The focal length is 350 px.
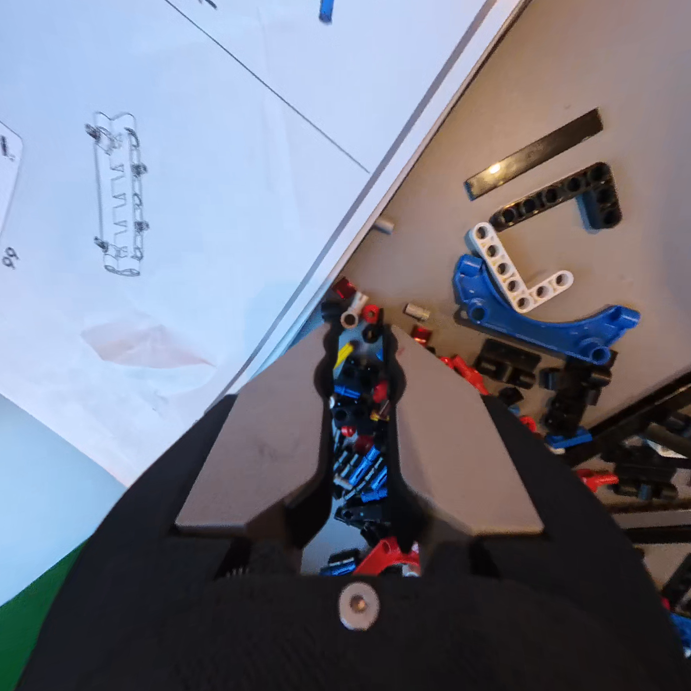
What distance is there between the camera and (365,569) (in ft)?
0.59

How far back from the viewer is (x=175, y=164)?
0.13m

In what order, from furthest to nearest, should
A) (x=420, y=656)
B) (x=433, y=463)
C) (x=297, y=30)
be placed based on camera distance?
1. (x=297, y=30)
2. (x=433, y=463)
3. (x=420, y=656)

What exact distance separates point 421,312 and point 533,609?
112 millimetres

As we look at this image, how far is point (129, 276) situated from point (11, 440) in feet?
0.43

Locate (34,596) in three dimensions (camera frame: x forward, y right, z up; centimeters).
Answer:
(16.0, -13.7, -11.3)

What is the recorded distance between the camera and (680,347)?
138 millimetres

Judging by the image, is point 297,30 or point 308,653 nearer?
point 308,653

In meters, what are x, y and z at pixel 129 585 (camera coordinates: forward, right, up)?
(0.056, -0.034, -0.038)

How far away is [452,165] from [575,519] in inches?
4.93

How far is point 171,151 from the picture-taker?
0.13m

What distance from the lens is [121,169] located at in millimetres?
141

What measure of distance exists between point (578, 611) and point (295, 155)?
134 millimetres

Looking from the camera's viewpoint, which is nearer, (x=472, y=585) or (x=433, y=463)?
(x=472, y=585)

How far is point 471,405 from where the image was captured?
3.50 inches

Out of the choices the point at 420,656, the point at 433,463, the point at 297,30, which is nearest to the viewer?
the point at 420,656

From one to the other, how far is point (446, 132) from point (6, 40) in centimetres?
15.6

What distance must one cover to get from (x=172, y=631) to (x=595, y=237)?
16.9 centimetres

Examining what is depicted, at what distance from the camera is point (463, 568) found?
5.5cm

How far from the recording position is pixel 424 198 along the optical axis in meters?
0.14

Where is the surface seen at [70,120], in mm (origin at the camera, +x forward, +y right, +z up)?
(138, -99, 82)

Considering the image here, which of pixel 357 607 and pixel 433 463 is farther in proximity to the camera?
pixel 433 463

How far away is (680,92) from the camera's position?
119 mm
